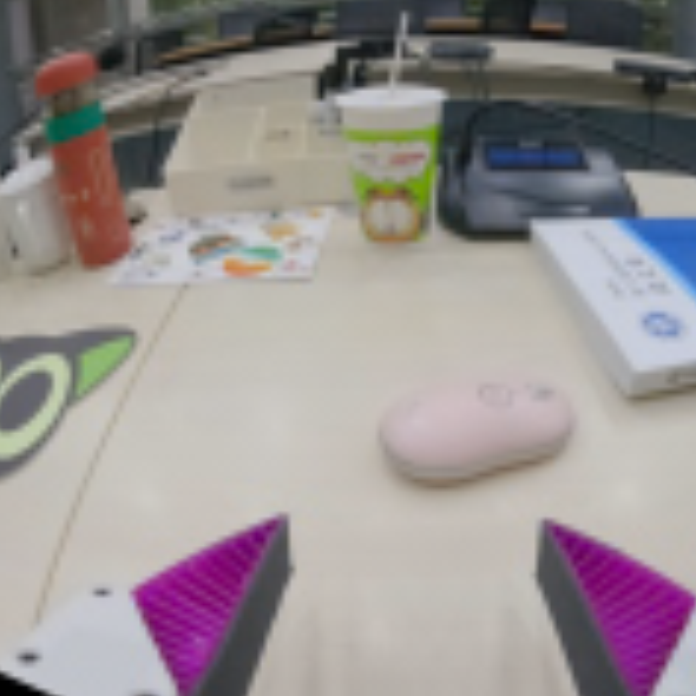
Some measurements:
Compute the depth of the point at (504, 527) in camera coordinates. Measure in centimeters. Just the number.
23.1
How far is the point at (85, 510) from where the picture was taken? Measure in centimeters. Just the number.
26.0
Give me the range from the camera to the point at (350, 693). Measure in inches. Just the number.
6.9
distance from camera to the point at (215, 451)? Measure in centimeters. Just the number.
29.0
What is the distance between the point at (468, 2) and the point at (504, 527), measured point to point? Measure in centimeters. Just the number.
497.0
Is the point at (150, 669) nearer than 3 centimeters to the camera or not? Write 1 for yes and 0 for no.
0
